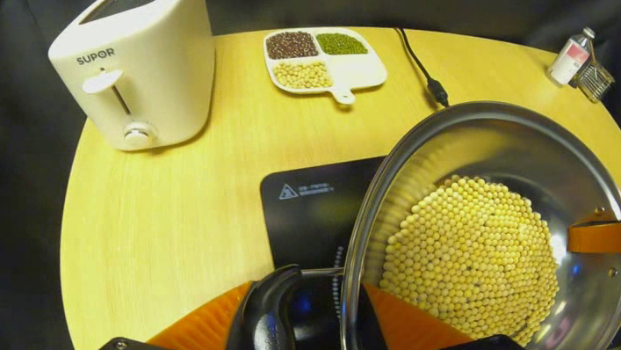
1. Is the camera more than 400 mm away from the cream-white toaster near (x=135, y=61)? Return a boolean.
false
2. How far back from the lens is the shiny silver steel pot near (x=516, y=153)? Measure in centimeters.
The depth is 18.7 cm.
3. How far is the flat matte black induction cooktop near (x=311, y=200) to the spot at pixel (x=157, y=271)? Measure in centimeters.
It's about 15.4 cm.
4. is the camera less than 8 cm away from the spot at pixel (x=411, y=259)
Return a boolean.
false
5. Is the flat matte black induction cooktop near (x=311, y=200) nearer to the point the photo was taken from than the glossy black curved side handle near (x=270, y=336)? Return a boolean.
false
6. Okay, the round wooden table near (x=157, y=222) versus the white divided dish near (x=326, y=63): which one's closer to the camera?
That would be the round wooden table.
